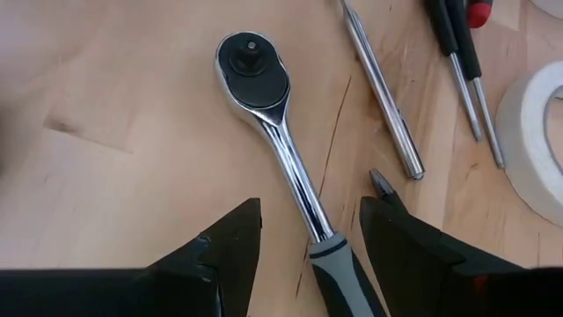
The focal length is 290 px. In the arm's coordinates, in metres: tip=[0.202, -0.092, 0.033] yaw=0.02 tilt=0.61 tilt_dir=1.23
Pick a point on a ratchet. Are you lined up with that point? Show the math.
Ratchet: at (274, 132)
Spot straight below the gripper: (283, 215)
Gap right in the picture ≈ -0.008 m
Gap up in the picture ≈ 0.041 m
Picture right, in the arm's axes = (cos(yaw), sin(yaw)) = (cos(0.02), sin(0.02)) = (1.000, 0.020)
Picture up, in the arm's axes = (-sin(yaw), cos(yaw)) = (-0.020, 1.000)
Move = gap right × picture right + gap up × picture up = -0.008 × (1.000, 0.020) + 0.041 × (-0.020, 1.000) = (-0.009, 0.041) m
New position = tip + move = (0.202, -0.092) + (-0.009, 0.041) = (0.193, -0.051) m
Length of the move = √((-0.009)² + 0.041²) = 0.042 m
Lined up (within 0.02 m)? 0.042 ≥ 0.02, so no
